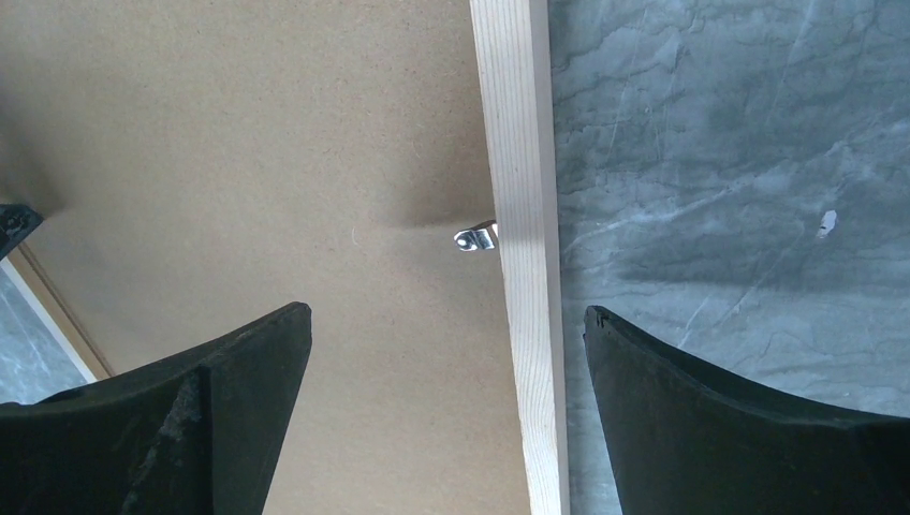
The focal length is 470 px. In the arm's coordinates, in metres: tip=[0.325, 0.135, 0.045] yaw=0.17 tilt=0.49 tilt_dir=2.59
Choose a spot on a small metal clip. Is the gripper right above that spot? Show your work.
Small metal clip: at (479, 238)
Spot straight below the gripper: (478, 265)
Gap right in the image ≈ 0.000 m
Gap up in the image ≈ 0.012 m
Image right, in the arm's axes = (cos(yaw), sin(yaw)) = (cos(0.17), sin(0.17)) = (0.986, 0.169)
Image up, in the arm's axes = (-sin(yaw), cos(yaw)) = (-0.169, 0.986)
Move = gap right × image right + gap up × image up = 0.000 × (0.986, 0.169) + 0.012 × (-0.169, 0.986) = (-0.002, 0.012) m
New position = tip + move = (0.325, 0.135) + (-0.002, 0.012) = (0.323, 0.147) m
Length of the move = √((-0.002)² + 0.012²) = 0.012 m
Lined up (within 0.02 m)? 0.012 < 0.02, so yes
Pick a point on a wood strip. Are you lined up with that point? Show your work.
Wood strip: at (510, 21)
Spot straight below the gripper: (478, 265)
Gap right in the image ≈ 0.010 m
Gap up in the image ≈ 0.082 m
Image right, in the arm's axes = (cos(yaw), sin(yaw)) = (cos(0.17), sin(0.17)) = (0.986, 0.169)
Image up, in the arm's axes = (-sin(yaw), cos(yaw)) = (-0.169, 0.986)
Move = gap right × image right + gap up × image up = 0.010 × (0.986, 0.169) + 0.082 × (-0.169, 0.986) = (-0.004, 0.083) m
New position = tip + move = (0.325, 0.135) + (-0.004, 0.083) = (0.321, 0.218) m
Length of the move = √((-0.004)² + 0.083²) = 0.083 m
Lined up (within 0.02 m)? 0.083 ≥ 0.02, so no
